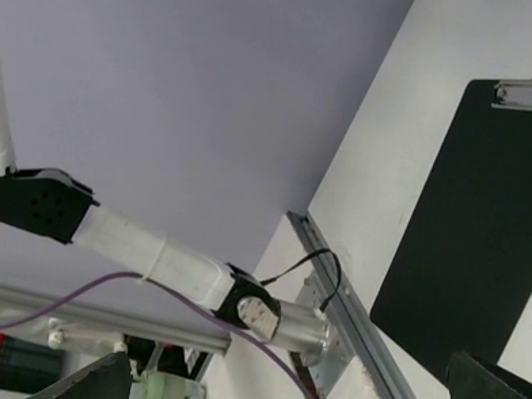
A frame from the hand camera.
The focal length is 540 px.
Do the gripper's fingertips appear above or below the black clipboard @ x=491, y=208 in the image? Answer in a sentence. The gripper's fingertips appear below the black clipboard @ x=491, y=208 in the image.
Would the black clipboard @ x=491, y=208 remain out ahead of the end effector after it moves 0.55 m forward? Nope
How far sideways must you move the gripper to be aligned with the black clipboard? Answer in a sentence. To line the gripper up with the black clipboard, it needs to move 0.202 m right.
